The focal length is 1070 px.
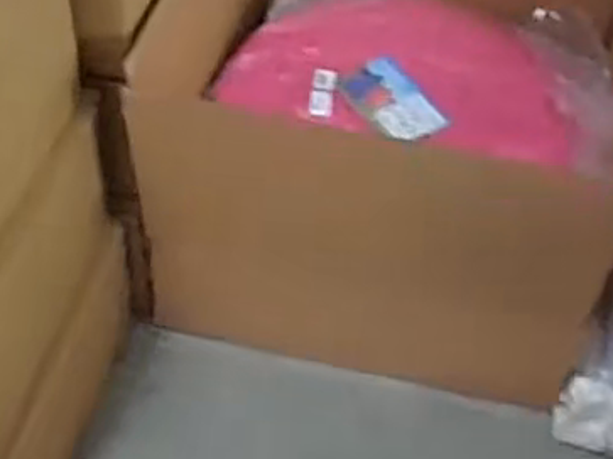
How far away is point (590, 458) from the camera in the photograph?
155.6 centimetres

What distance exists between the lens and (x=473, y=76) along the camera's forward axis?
1.702m

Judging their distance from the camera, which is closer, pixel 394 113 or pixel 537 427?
pixel 537 427

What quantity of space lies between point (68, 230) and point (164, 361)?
28.6 centimetres

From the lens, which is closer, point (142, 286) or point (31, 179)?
point (31, 179)

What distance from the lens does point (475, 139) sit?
5.400 ft

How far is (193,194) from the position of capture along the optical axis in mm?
1601

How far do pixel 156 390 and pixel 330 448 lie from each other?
26.8 cm

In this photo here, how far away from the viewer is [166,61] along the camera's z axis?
164.9 centimetres

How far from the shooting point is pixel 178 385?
1.545 metres

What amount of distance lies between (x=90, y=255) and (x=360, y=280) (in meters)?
0.387

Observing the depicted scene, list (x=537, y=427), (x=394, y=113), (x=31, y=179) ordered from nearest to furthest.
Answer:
(x=31, y=179), (x=537, y=427), (x=394, y=113)

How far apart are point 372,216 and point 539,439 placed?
38.8 cm

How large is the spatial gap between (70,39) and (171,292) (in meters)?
0.468

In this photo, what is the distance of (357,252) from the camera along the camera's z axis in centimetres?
155.1

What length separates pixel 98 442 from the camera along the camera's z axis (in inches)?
59.37

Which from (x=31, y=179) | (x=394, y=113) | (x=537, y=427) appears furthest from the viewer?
(x=394, y=113)

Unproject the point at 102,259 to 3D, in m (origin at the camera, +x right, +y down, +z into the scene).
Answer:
(-0.286, 0.041, 1.492)

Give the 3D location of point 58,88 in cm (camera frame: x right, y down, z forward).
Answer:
(-30.7, -17.4, 131.5)

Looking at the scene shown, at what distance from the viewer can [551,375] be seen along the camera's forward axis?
1.522 m

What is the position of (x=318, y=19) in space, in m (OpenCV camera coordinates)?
(0.019, -0.351, 1.797)

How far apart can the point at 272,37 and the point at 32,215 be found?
639mm

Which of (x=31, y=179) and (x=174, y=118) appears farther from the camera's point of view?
(x=174, y=118)
